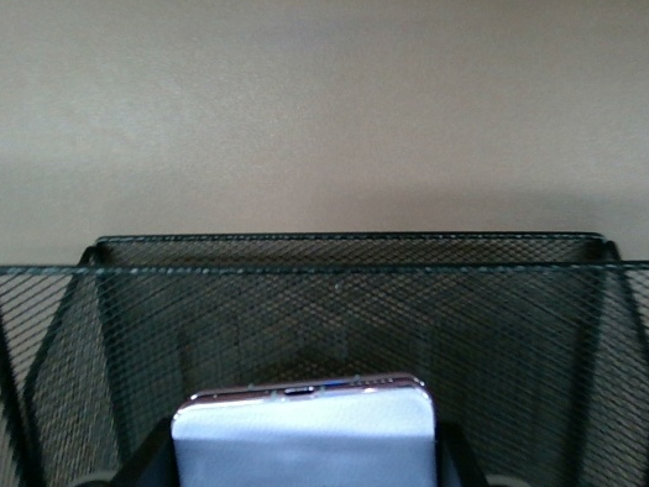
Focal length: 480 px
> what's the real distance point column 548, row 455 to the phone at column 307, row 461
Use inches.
6.3 in or so.
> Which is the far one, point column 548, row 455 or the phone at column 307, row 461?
Point column 548, row 455 is further.
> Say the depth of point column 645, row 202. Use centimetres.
I'd estimate 21.0 cm.
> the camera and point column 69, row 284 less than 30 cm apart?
yes
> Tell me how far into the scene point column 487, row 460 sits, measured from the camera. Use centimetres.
It's 23.4 cm away.
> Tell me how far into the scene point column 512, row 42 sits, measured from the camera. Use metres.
It's about 0.205 m away.
